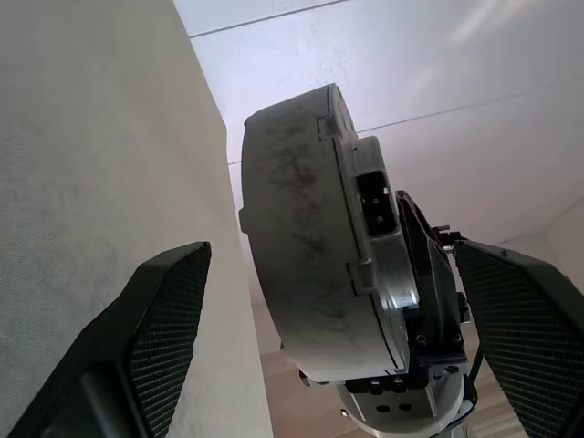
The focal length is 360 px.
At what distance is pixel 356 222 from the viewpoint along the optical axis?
8.4cm

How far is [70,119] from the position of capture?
0.220 meters

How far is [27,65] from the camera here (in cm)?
19.2

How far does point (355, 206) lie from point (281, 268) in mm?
24

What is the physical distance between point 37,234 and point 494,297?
0.606 feet

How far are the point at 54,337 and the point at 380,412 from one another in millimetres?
149

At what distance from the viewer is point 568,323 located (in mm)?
62

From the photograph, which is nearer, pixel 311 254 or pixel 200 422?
pixel 311 254

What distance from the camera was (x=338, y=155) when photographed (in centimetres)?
8.7

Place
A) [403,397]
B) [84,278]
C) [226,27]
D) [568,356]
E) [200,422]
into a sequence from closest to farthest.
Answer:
[568,356] → [403,397] → [84,278] → [200,422] → [226,27]

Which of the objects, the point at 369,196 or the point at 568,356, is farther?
the point at 369,196

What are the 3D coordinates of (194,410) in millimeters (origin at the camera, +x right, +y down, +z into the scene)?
(-77, 149, 281)

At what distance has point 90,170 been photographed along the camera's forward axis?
227 millimetres

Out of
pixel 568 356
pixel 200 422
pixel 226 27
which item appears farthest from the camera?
pixel 226 27

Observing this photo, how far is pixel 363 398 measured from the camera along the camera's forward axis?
0.517 ft

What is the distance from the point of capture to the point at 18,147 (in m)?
0.168

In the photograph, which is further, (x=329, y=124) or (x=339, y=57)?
(x=339, y=57)

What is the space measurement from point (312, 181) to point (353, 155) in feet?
0.050

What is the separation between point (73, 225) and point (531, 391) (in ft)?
0.687

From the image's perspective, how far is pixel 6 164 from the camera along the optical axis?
0.516ft

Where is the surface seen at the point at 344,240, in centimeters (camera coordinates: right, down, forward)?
(1.2, 0.4, 8.7)

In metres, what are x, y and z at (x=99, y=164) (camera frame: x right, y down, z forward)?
(-0.131, -0.039, 0.242)

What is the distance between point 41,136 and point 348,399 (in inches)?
7.99
